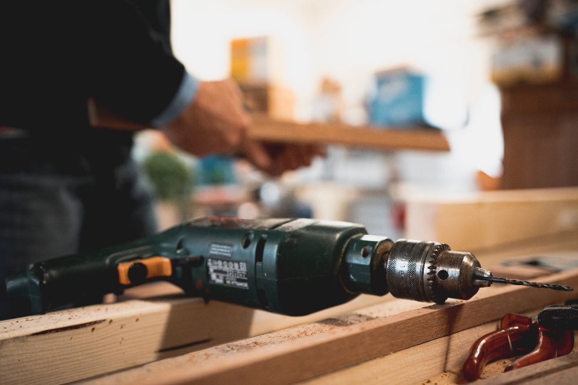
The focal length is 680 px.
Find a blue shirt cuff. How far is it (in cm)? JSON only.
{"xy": [178, 101], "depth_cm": 105.7}
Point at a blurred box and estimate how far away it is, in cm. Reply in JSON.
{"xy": [261, 76], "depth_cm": 164.1}
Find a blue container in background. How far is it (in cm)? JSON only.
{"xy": [397, 98], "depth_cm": 221.5}
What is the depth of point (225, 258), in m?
0.891
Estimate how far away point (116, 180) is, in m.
1.243
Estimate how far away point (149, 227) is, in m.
1.345
